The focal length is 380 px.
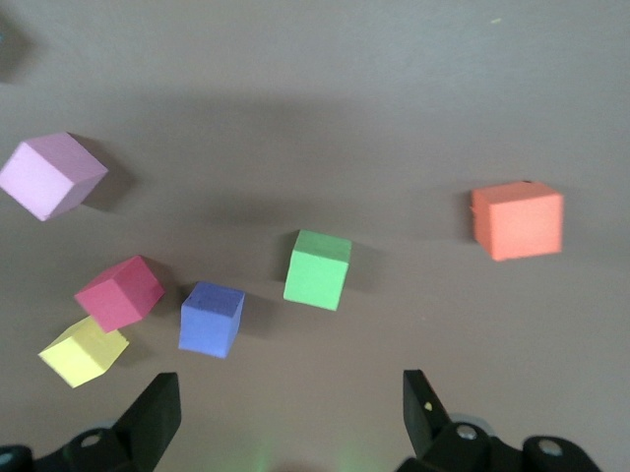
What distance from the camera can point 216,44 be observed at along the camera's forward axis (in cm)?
37.2

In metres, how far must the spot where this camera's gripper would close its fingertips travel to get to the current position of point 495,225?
0.273

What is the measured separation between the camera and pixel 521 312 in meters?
0.456

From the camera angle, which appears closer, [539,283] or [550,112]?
[550,112]

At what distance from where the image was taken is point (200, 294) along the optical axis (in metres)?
0.458

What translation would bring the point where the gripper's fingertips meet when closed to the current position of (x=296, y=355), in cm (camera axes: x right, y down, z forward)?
(-1.7, 10.0, 35.0)

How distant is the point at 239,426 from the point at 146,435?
0.515m

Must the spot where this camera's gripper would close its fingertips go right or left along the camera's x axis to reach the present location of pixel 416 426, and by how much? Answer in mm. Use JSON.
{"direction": "right", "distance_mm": 45}

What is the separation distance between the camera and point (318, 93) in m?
0.381

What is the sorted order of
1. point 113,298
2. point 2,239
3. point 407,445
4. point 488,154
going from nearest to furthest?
point 488,154, point 113,298, point 2,239, point 407,445

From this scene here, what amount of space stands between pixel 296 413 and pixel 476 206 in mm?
385

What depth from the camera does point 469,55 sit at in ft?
1.167

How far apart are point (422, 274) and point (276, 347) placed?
217mm

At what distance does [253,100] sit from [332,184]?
11.9cm

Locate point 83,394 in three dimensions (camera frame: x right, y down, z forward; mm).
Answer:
(-362, 243, 583)

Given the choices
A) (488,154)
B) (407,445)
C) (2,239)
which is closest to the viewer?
(488,154)

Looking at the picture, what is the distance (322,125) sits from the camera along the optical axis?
393 mm

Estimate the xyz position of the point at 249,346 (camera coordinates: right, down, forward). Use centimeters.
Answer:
(-9.2, 14.8, 51.6)

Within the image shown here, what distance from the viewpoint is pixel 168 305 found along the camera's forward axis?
502 millimetres

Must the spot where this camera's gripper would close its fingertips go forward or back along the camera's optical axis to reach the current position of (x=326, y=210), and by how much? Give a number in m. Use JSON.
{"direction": "forward", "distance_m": 0.266}

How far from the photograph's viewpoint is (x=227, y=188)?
430mm

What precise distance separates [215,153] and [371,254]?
20.9 centimetres

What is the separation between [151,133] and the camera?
41.3 centimetres

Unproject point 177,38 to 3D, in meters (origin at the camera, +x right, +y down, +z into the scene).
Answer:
(-0.138, -0.196, 0.373)

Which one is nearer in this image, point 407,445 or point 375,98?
point 375,98

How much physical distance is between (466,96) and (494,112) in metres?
0.033

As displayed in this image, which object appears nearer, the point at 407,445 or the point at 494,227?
the point at 494,227
